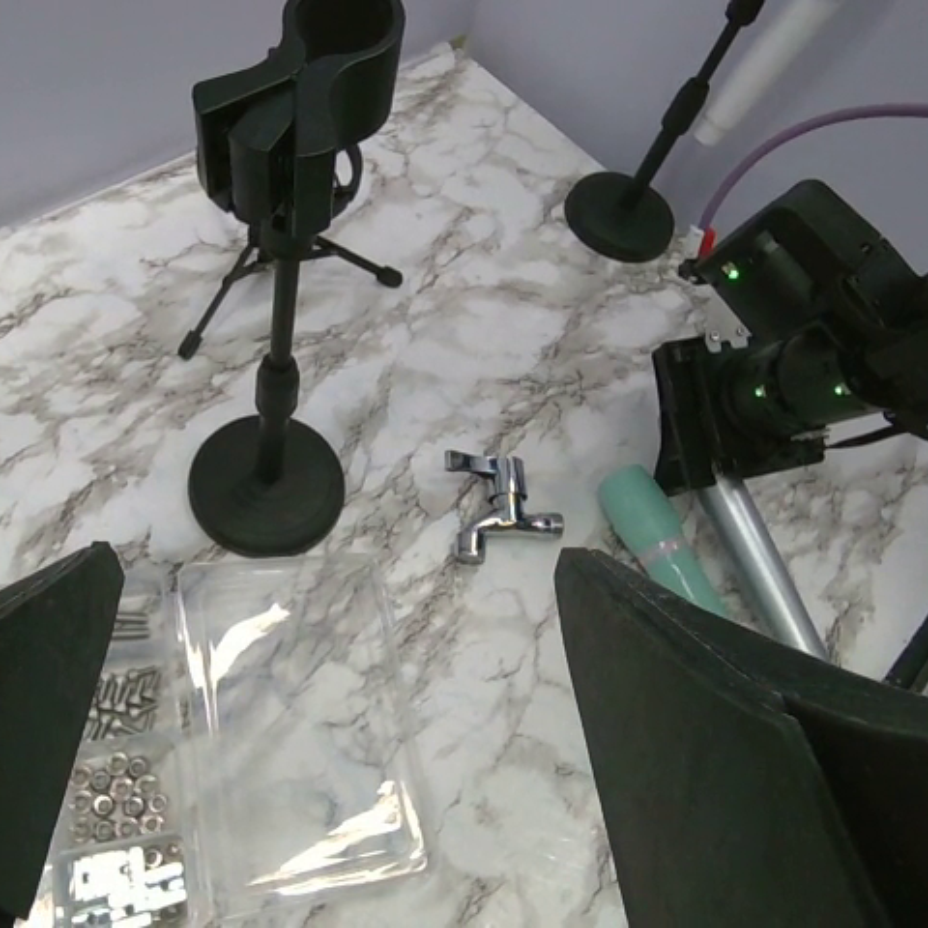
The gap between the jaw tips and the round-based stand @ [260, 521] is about 37.4 cm.
